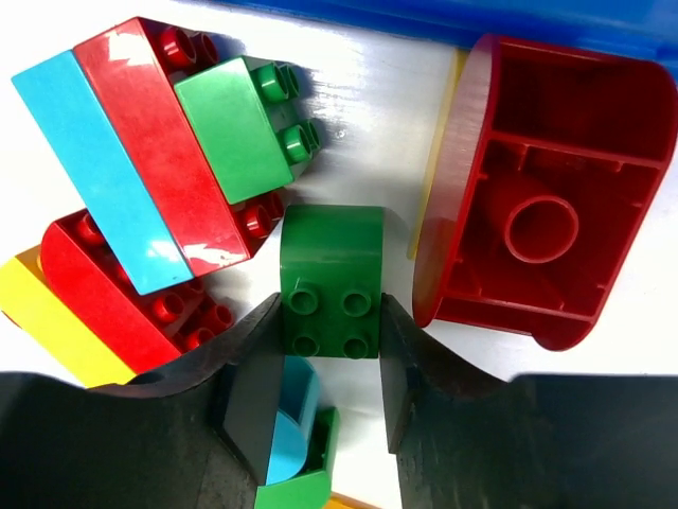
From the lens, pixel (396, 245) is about 142 millimetres away.
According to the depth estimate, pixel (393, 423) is 92 millimetres from the camera.
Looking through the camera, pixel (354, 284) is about 126 millimetres away.
